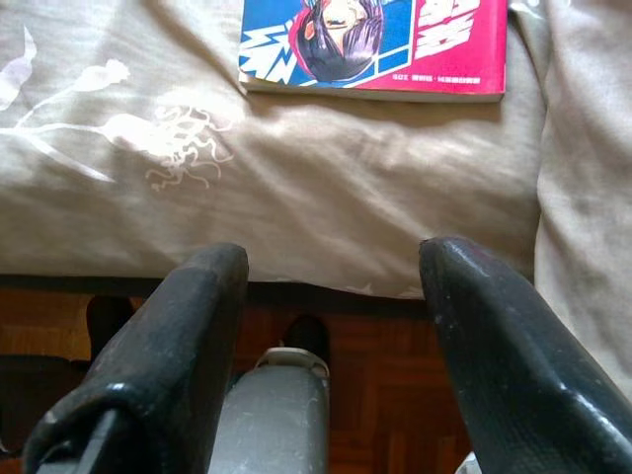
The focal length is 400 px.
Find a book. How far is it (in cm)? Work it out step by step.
Pixel: (387, 49)
Edge pixels: (239, 50), (505, 50)
Span in pixels = 505 - 239 = 266 px
Physical span ≈ 15.4 cm
Depth = focal length · physical span / span in pixels = 400 · 15.4 / 266 = 23.2 cm
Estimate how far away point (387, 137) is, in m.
0.232
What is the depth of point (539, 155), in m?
0.222
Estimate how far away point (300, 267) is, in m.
0.273
